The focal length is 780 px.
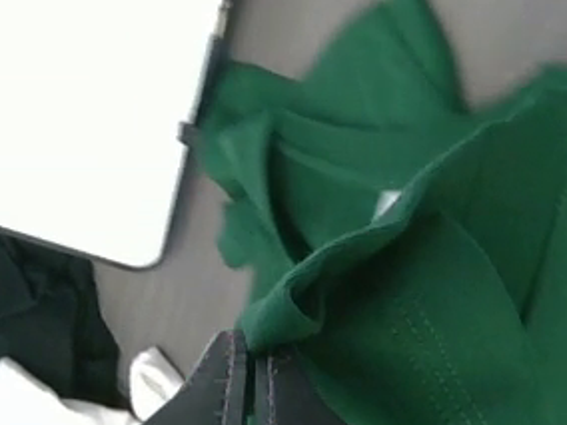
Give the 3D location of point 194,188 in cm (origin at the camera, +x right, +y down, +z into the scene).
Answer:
(-5.9, -1.5, 52.4)

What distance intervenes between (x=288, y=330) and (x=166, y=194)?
14.83 inches

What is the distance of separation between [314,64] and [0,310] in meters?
0.403

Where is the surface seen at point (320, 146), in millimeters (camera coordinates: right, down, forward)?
(19, -33, 400)

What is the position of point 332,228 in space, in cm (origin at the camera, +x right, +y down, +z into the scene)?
(2.5, 0.9, 40.3)

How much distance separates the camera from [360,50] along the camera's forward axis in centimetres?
38.2

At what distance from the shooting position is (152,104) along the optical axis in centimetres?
46.6

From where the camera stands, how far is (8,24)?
0.448 metres

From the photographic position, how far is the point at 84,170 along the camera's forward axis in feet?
1.644

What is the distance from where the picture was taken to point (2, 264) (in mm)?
686

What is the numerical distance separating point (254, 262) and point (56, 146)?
145mm

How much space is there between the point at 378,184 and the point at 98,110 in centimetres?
19.0

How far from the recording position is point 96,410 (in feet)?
2.097

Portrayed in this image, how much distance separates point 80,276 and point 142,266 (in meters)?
0.130

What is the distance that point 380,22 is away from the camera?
0.373 meters

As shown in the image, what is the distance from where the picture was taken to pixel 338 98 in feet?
1.292

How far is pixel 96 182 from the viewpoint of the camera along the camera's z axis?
50.5cm
